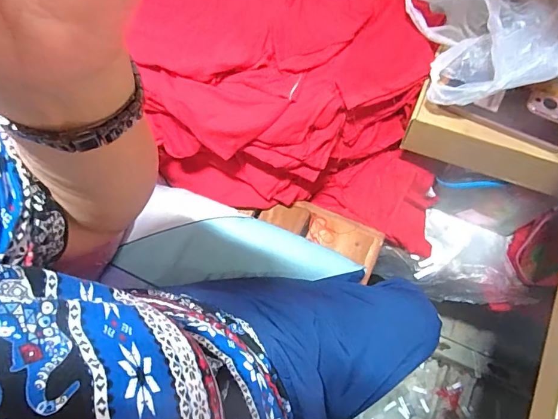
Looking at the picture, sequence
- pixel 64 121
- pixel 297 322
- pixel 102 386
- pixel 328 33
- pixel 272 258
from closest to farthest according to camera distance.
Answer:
1. pixel 64 121
2. pixel 102 386
3. pixel 297 322
4. pixel 328 33
5. pixel 272 258

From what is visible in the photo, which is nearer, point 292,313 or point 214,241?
point 292,313

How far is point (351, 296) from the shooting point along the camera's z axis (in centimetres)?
52.0

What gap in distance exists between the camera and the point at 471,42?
1.716ft

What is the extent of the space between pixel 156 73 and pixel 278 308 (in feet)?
1.142

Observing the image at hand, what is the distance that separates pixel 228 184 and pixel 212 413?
466 millimetres

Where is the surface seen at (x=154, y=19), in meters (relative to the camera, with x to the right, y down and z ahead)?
(-0.166, -0.251, 0.541)

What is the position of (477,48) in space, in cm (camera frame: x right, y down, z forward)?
(25.4, -20.5, 51.9)

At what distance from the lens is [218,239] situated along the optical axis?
1.891 feet

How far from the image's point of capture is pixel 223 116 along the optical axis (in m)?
0.534

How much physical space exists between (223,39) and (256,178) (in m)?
0.213

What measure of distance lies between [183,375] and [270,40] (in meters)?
0.419

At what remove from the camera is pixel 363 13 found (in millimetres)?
520

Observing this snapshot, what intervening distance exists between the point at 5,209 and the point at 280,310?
31.3cm

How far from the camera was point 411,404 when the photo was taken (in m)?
0.940

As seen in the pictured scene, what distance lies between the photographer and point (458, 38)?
553 mm

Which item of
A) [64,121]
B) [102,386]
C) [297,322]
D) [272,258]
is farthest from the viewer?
[272,258]

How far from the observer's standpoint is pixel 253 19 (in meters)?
0.516

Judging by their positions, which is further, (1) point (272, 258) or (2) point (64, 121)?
(1) point (272, 258)

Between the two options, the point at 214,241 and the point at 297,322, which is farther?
the point at 214,241

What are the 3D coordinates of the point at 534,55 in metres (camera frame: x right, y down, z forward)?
(0.290, -0.174, 0.460)

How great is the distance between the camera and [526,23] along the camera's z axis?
0.476m

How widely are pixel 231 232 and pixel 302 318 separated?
0.189 metres
